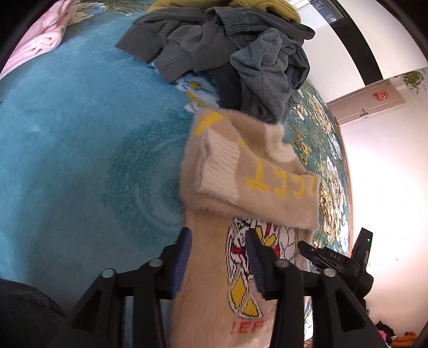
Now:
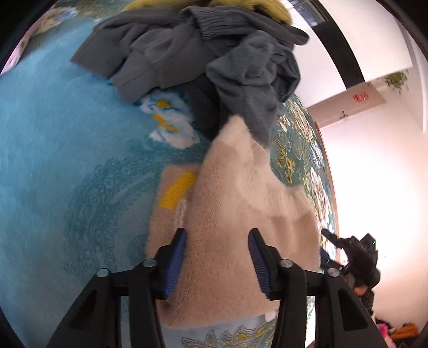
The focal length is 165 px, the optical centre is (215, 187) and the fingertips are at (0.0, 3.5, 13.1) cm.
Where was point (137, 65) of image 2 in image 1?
[174, 52]
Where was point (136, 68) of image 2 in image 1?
[173, 55]
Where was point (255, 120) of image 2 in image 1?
[271, 95]
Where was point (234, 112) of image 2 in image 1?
[254, 89]
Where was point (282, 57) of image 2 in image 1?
[292, 50]
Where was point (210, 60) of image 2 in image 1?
[233, 52]
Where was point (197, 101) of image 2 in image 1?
[222, 85]
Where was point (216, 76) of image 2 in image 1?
[238, 63]
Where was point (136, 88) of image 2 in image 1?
[174, 71]
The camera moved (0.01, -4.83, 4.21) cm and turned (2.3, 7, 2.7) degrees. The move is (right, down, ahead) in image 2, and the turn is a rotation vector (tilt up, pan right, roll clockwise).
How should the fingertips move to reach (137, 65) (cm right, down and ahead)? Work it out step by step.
In image 1: (174, 52)
Lens distortion: too large to triangulate
Depth ≈ 14.0 cm
Right of the camera ≈ -9.5 cm
Down from the camera ≈ -14.8 cm
From the fingertips = (right, down, depth) − fingertips = (-9.5, -14.8, 14.0) − (0.0, 3.5, 13.1) = (-9.5, -18.3, 0.9) cm
Is that point where the fingertips would close? no
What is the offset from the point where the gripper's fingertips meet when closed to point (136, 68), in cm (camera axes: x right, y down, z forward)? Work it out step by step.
In image 1: (173, 55)
Lens distortion: too large to triangulate
Depth ≈ 14.0 cm
Right of the camera ≈ -9.5 cm
Down from the camera ≈ -14.2 cm
From the fingertips = (right, down, depth) − fingertips = (-9.5, -14.2, 14.0) − (0.0, 3.5, 13.1) = (-9.5, -17.7, 0.9) cm
Is that point where the fingertips would close? no
